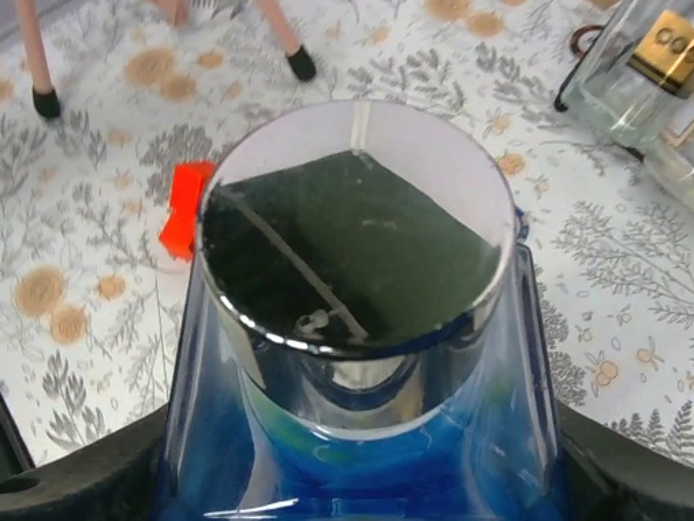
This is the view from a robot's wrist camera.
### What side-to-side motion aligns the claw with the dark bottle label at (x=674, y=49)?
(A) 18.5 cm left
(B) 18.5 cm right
(B) 18.5 cm right

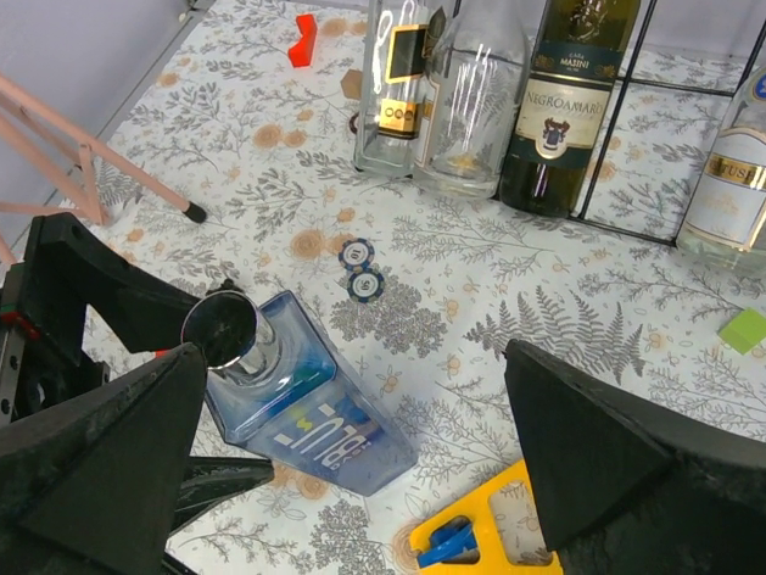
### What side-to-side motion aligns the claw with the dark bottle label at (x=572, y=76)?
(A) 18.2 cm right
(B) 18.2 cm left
(A) 18.2 cm right

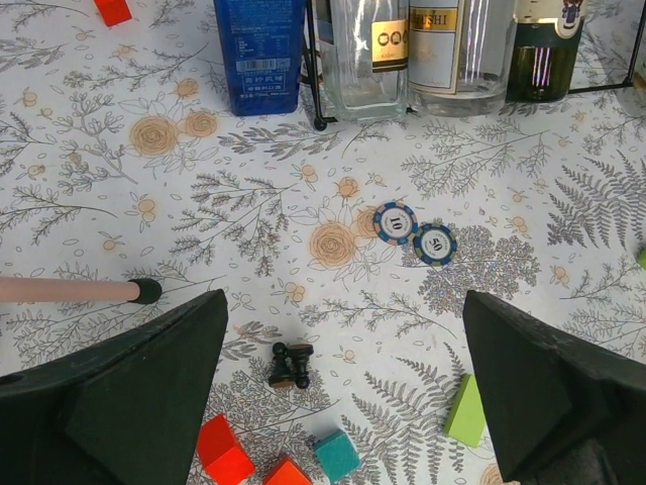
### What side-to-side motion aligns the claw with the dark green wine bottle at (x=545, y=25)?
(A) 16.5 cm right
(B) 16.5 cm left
(A) 16.5 cm right

